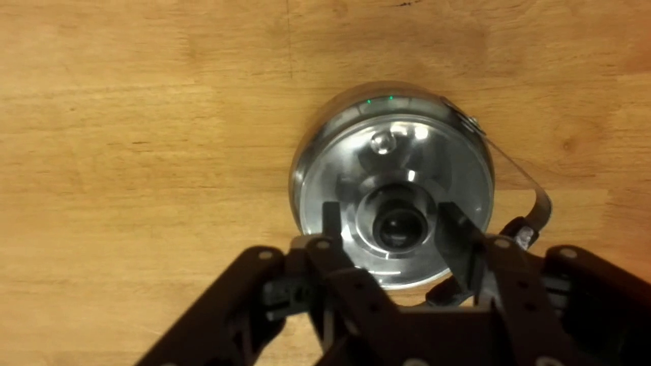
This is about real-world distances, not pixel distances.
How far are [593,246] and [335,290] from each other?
25.7 cm

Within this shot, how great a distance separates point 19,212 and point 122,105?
4.94 inches

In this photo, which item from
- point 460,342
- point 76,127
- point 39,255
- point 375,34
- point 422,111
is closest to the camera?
point 460,342

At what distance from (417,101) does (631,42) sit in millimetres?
150

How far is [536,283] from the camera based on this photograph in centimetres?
9.8

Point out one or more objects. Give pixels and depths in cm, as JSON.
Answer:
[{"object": "lid", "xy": [407, 162], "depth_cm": 17.2}]

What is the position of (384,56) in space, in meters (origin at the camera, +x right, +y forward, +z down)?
(0.035, 0.226, -0.078)

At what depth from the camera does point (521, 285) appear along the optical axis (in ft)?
0.316

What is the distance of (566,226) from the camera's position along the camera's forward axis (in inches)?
10.34

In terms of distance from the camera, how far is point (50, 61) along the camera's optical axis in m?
0.236

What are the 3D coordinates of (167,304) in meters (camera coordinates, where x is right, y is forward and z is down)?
(-0.131, 0.307, 0.098)

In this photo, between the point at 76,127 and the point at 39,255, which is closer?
the point at 76,127

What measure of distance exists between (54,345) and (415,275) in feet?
1.091

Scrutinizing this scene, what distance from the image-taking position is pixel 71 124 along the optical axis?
0.252 meters

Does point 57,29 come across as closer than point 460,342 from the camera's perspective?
No

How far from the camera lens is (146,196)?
10.63 inches

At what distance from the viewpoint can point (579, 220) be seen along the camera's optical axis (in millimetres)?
261

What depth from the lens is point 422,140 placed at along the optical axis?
0.555ft
